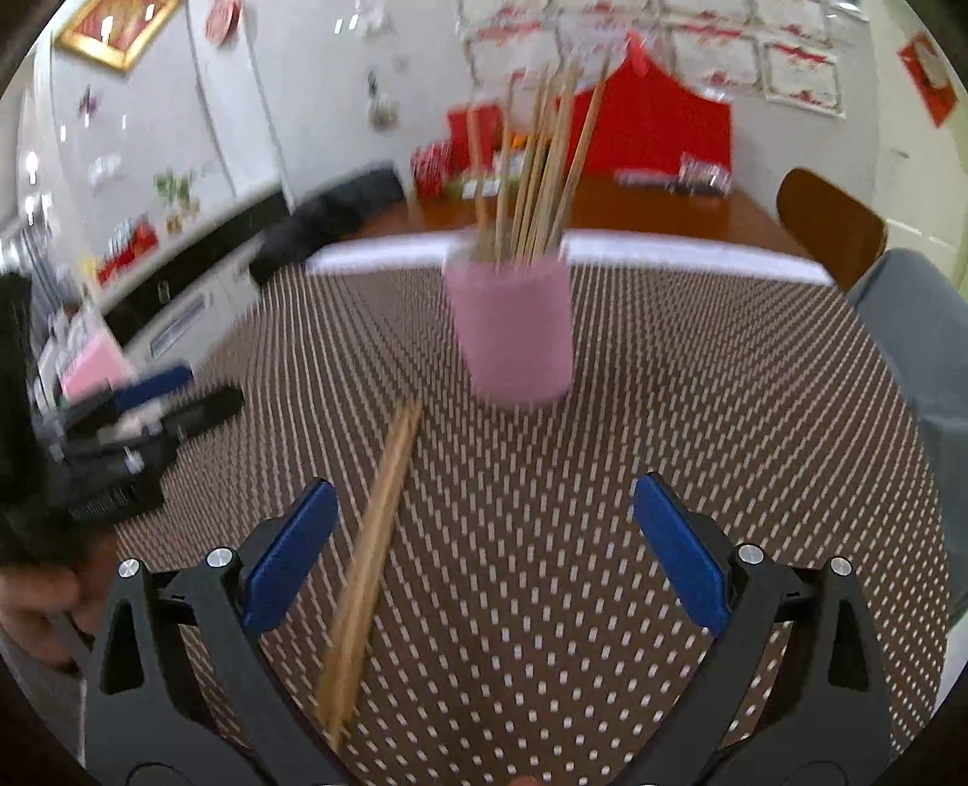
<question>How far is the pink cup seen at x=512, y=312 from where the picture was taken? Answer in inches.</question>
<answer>roughly 8.6 in</answer>
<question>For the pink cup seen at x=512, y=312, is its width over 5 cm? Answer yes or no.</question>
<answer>yes</answer>
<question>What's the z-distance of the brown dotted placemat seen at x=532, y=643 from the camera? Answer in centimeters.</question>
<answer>roughly 15.0 cm</answer>
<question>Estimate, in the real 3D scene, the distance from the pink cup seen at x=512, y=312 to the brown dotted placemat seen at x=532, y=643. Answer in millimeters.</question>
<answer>roughly 184 mm</answer>
